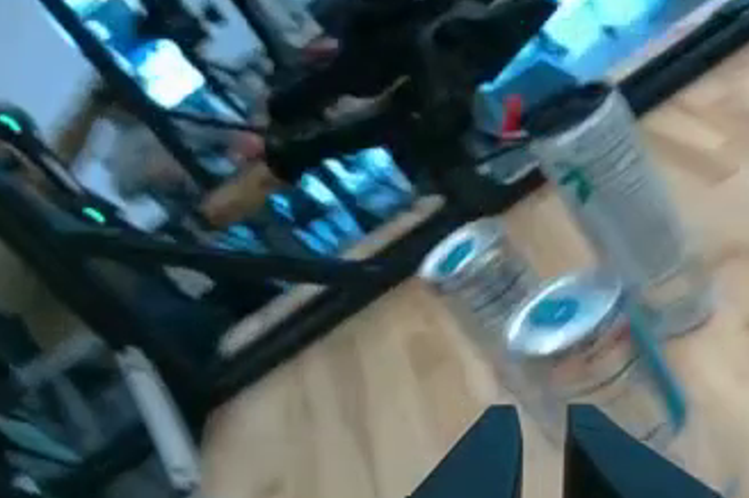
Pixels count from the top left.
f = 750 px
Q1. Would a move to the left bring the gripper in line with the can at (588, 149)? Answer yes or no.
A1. No.

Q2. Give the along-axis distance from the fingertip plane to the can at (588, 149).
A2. It's 30.9cm.

